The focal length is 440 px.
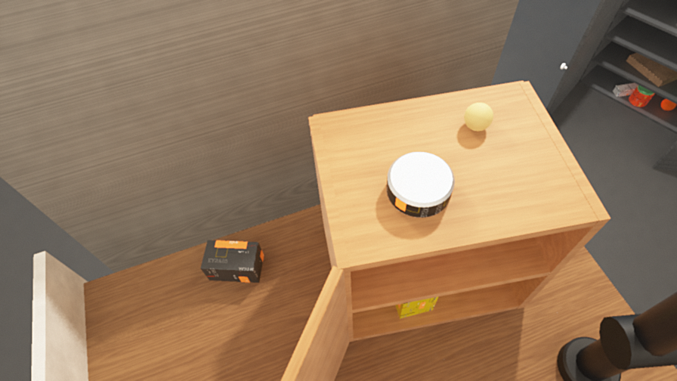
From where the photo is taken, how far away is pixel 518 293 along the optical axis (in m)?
0.826

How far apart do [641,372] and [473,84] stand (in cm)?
66.5

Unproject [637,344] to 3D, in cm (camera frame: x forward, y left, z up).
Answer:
(58.9, -39.8, -20.5)

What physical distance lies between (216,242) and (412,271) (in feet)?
1.316

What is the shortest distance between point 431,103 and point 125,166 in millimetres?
595

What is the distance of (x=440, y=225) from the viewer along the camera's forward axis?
1.840 ft

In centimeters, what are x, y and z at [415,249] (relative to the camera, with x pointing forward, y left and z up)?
(54.4, -9.5, -7.3)

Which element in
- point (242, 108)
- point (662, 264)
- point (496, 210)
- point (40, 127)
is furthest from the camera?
point (662, 264)

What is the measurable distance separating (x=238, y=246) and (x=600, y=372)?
26.05 inches

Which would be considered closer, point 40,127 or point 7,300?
point 40,127

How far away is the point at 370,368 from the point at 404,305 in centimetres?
13.7

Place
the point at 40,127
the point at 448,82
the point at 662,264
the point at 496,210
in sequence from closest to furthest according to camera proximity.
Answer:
the point at 496,210 < the point at 40,127 < the point at 448,82 < the point at 662,264

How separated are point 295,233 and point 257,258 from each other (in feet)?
0.372

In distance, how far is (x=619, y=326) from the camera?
60.9 cm

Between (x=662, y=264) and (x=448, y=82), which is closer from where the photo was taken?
(x=448, y=82)

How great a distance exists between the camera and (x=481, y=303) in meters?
0.839

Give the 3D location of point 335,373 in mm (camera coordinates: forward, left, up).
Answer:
(779, 5, -323)

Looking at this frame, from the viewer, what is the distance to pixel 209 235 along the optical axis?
1.162 m

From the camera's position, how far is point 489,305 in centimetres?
83.7

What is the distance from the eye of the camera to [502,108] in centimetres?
66.4

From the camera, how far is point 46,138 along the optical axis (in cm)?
75.0

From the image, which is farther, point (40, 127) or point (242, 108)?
point (242, 108)

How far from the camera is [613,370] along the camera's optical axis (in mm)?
675
